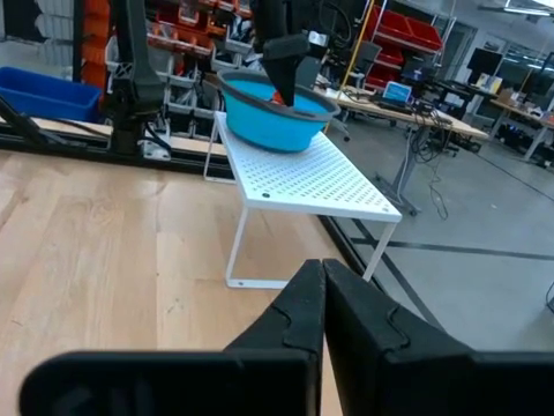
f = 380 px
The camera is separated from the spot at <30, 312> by 38 cm.
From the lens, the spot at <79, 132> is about 75 cm away.
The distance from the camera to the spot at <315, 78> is 228 cm.
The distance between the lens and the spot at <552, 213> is 405 cm.
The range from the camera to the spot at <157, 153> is 73 cm.
